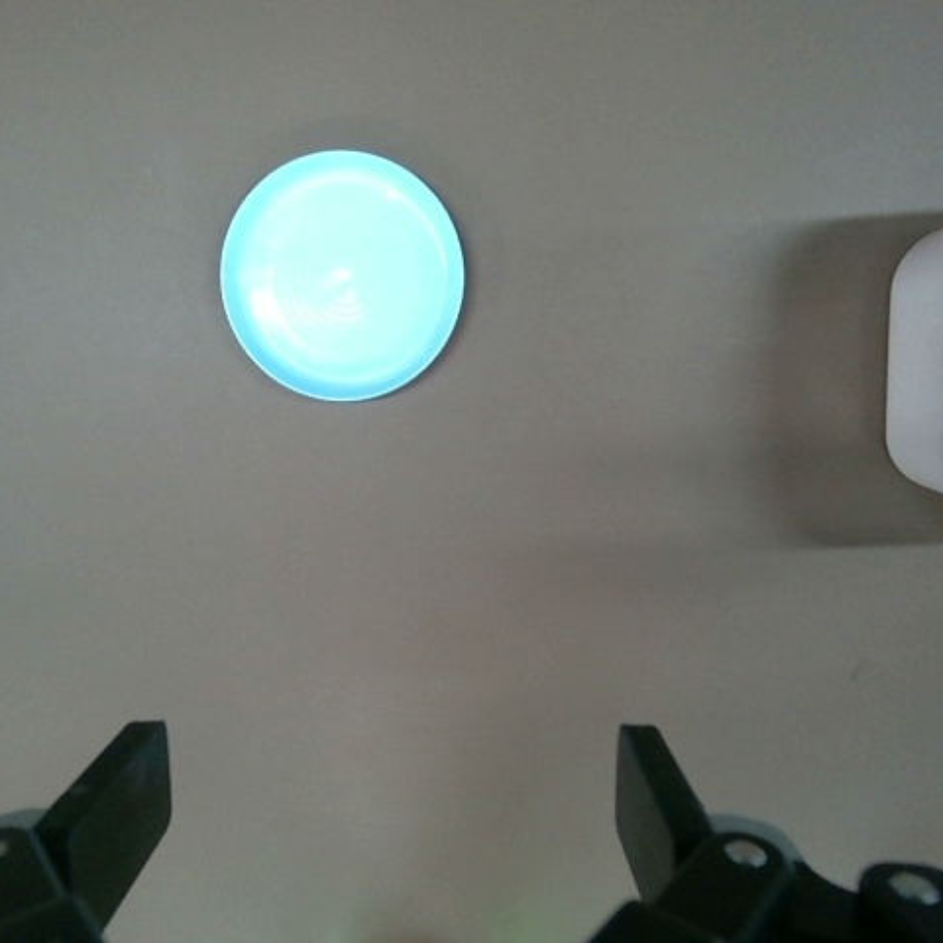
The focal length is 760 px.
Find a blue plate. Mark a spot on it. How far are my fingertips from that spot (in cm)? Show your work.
Where the fingertips would meet: pixel (392, 767), depth ≈ 16.4 cm
Blue plate: pixel (340, 260), depth ≈ 58.3 cm
Ahead = object depth - fingertip depth = 58.3 - 16.4 = 41.9 cm
Right of the fingertips ≈ -6.6 cm
Down from the fingertips ≈ -23.1 cm
Total distance = √(ahead² + right² + down²) = √(41.9² + (-6.6)² + (-23.1)²) = 48.3 cm
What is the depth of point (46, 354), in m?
0.604
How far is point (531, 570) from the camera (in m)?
0.623
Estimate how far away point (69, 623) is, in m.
0.637
